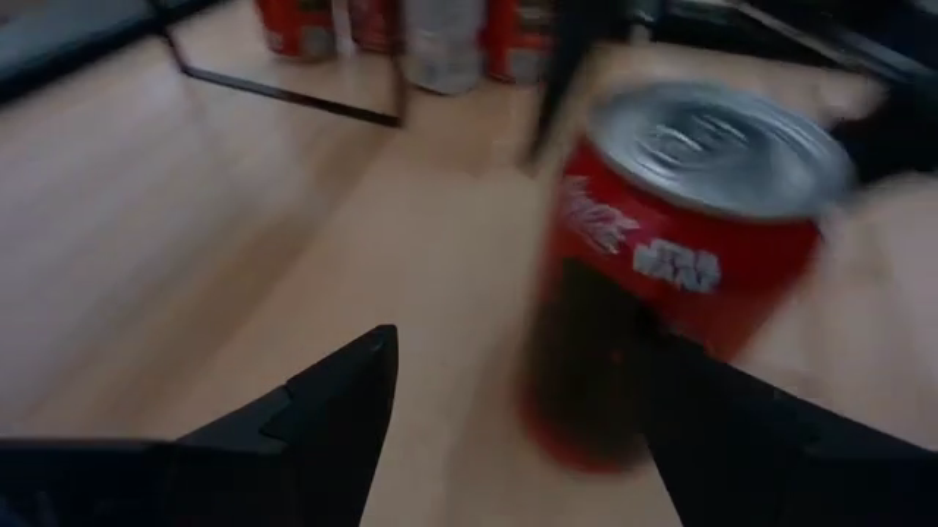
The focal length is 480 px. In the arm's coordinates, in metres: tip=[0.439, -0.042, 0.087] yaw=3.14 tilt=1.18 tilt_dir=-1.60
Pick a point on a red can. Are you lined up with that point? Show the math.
Red can: at (516, 37)
Where the gripper would land if lowered vertically: (487, 498)
Gap right in the picture ≈ 0.025 m
Gap up in the picture ≈ 0.306 m
Picture right, in the arm's axes = (cos(yaw), sin(yaw)) = (cos(3.14), sin(3.14)) = (-1.000, 0.002)
Picture up, in the arm's axes = (-sin(yaw), cos(yaw)) = (-0.002, -1.000)
Move = gap right · picture right + gap up · picture up = 0.025 · (-1.000, 0.002) + 0.306 · (-0.002, -1.000) = (-0.026, -0.306) m
Target = tip + move = (0.439, -0.042) + (-0.026, -0.306) = (0.413, -0.348) m
Distance to move = √((-0.026)² + (-0.306)²) = 0.307 m
Lined up (within 0.02 m)? 0.307 ≥ 0.02, so no
